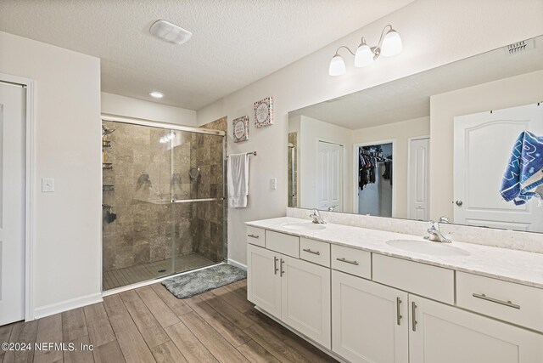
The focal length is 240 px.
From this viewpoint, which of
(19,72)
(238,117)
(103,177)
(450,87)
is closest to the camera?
(450,87)

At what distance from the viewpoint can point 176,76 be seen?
2.85 m

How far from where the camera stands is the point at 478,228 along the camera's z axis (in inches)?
56.9

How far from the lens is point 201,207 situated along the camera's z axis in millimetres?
3439

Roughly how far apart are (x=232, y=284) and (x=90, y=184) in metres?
1.78

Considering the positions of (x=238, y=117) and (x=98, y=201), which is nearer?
(x=98, y=201)

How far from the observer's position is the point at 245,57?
7.95ft

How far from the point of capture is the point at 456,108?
5.02 feet

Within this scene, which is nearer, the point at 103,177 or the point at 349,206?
the point at 349,206

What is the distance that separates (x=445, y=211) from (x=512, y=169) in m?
0.40

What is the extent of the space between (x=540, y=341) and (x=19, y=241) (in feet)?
10.9

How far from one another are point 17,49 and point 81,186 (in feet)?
4.01

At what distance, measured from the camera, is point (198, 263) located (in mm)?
3336

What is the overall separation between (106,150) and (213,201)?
1.44 metres

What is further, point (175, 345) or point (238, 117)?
point (238, 117)

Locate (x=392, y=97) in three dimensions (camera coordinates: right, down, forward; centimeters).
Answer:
(91, -63, 183)

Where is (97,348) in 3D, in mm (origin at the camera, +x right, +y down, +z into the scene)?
(-1226, 1175, 1719)

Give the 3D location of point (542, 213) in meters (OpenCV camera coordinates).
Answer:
(1.40, 0.17, 1.26)

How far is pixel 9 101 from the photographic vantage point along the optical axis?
2.02 metres

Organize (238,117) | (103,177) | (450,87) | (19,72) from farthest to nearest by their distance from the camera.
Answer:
1. (238,117)
2. (103,177)
3. (19,72)
4. (450,87)

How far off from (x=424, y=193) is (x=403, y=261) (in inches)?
25.6

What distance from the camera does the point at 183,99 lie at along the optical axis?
12.0ft

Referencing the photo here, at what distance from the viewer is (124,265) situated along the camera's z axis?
9.95 feet
